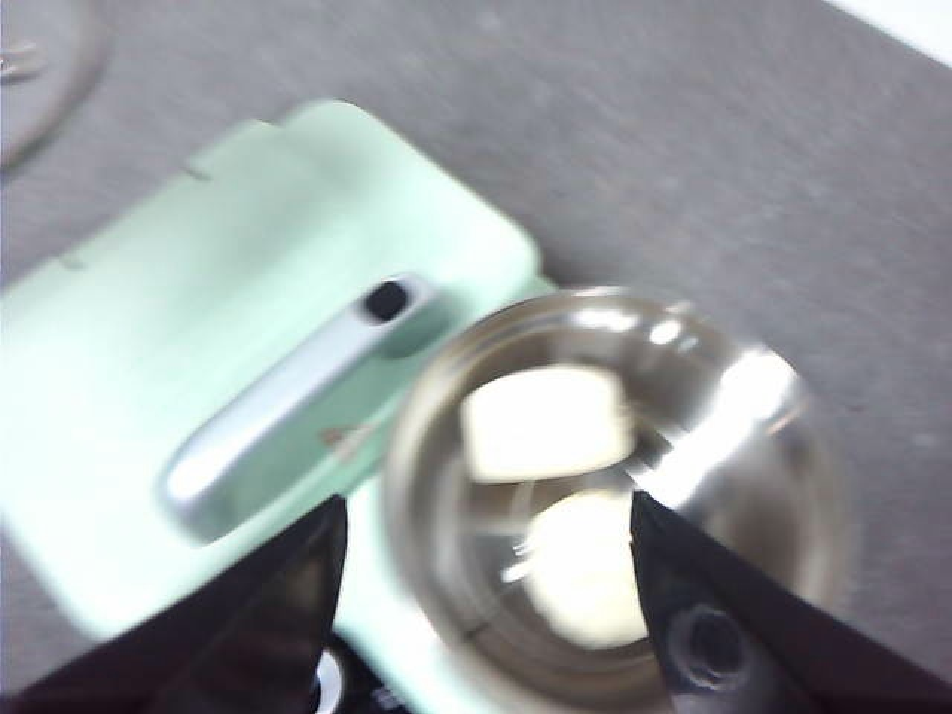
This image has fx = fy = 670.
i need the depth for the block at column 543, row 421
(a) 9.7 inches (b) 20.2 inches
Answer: (a) 9.7 inches
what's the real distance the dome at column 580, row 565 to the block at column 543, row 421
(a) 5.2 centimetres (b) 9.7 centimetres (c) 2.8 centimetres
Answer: (a) 5.2 centimetres
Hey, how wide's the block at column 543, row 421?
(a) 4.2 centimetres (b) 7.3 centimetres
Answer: (a) 4.2 centimetres
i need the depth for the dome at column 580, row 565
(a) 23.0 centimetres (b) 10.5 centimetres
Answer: (a) 23.0 centimetres
